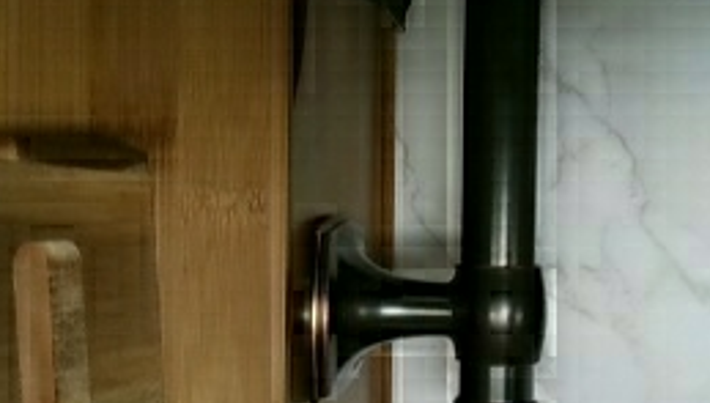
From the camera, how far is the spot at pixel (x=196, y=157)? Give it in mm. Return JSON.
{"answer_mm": 204}
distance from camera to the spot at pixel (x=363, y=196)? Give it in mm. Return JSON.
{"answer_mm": 281}
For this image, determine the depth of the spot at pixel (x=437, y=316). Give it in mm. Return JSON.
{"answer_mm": 236}
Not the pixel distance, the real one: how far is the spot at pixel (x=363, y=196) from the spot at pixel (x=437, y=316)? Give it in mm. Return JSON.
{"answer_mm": 60}
